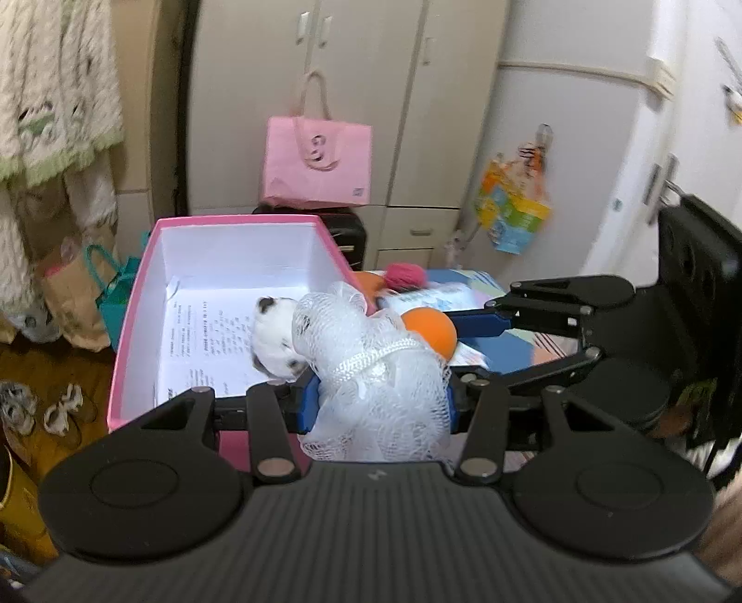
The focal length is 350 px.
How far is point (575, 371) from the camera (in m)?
0.137
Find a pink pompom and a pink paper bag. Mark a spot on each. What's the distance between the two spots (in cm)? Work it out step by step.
Pink pompom: pixel (403, 277), depth ≈ 46.4 cm
Pink paper bag: pixel (318, 162), depth ≈ 95.7 cm
Difference in the image plane ≈ 40.4 cm
Depth difference = 95.7 - 46.4 = 49.3 cm
Distance = sqrt(difference in the image plane^2 + depth difference^2) = sqrt(40.4^2 + 49.3^2) = 63.7 cm
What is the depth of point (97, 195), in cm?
84.3
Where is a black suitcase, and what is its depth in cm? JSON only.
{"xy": [343, 225], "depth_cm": 101.8}
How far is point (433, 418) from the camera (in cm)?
11.3
